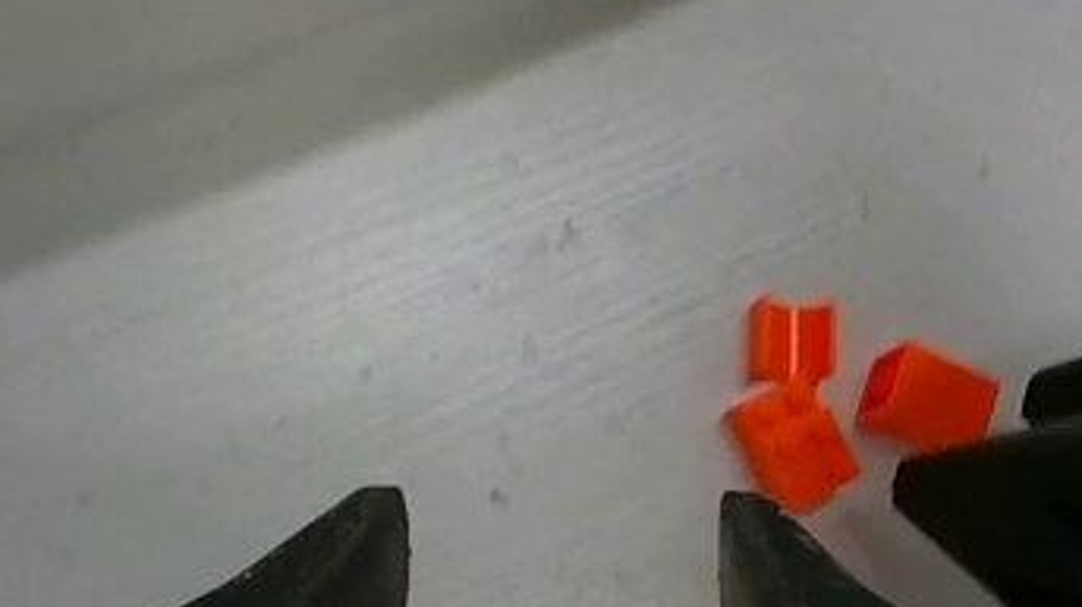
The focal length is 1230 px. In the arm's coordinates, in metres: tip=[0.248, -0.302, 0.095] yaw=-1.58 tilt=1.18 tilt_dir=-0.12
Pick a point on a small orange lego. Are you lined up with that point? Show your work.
Small orange lego: pixel (923, 397)
Where the gripper would land if it went straight down: (480, 593)
Offset right in the picture ≈ 0.088 m
Offset up in the picture ≈ 0.039 m
Picture right, in the arm's axes = (cos(yaw), sin(yaw)) = (cos(-1.58), sin(-1.58)) = (-0.009, -1.000)
Picture up, in the arm's axes = (-sin(yaw), cos(yaw)) = (1.000, -0.009)
Move = offset right · picture right + offset up · picture up = 0.088 · (-0.009, -1.000) + 0.039 · (1.000, -0.009) = (0.038, -0.088) m
Goal = tip + move = (0.248, -0.302) + (0.038, -0.088) = (0.286, -0.390) m
Distance to move = √(0.038² + (-0.088)²) = 0.096 m
Lined up (within 0.02 m)? 0.096 ≥ 0.02, so no
